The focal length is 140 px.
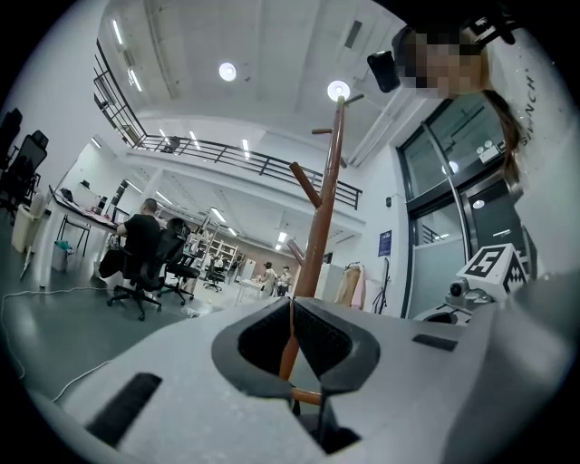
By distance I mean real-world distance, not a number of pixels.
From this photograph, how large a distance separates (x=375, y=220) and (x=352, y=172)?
191.3 cm

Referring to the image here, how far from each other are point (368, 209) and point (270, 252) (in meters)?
3.91

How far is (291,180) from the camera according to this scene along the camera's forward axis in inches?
131.25

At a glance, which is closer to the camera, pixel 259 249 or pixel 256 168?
pixel 256 168

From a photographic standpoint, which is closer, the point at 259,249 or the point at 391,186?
the point at 391,186

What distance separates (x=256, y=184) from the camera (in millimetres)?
2911

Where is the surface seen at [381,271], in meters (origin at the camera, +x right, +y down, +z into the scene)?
(1.180, 0.523, 1.560)

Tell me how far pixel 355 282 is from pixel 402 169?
272.2 cm

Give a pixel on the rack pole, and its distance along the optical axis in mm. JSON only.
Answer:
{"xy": [322, 209], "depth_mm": 233}

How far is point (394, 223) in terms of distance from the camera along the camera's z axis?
6.791 feet

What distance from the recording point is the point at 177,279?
2.03 metres

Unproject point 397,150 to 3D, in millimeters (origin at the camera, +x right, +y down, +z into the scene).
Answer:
(2687, -2034, 2630)

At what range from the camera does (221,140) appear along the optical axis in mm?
4547

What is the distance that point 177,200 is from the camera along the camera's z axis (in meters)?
4.82

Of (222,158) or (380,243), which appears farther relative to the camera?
(222,158)

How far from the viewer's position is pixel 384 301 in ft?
4.48

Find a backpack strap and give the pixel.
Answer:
[316,424]

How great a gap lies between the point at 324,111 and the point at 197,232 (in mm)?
4326

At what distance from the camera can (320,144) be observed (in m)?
3.77
